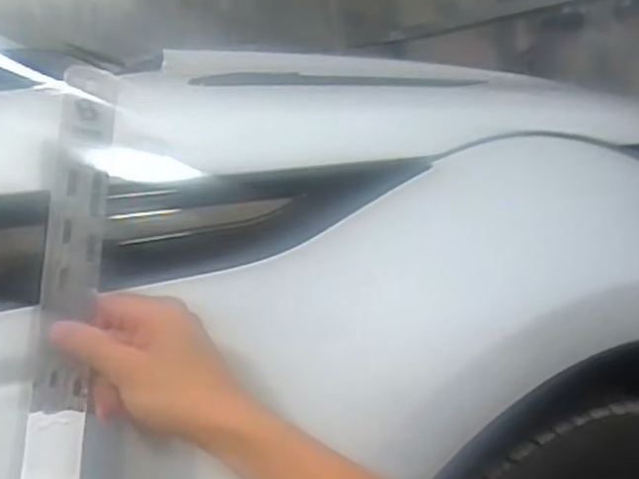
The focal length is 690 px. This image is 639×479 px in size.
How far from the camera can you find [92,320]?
0.434 meters

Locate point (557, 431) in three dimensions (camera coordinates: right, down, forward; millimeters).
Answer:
(240, 194, 662)

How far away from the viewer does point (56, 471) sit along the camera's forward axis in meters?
0.418

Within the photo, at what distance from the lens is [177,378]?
395 mm

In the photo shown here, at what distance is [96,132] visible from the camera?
17.84 inches

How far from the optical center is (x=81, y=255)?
442mm

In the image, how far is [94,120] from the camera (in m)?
0.451

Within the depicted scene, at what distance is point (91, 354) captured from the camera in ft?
1.383

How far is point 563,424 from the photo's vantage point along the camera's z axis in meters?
0.663

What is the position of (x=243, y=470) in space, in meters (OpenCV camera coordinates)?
(-0.044, 0.134, 0.389)

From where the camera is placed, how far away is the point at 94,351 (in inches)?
16.62

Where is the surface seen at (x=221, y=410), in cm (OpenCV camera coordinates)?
(-5.5, 9.8, 38.4)

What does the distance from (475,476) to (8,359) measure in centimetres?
41.4
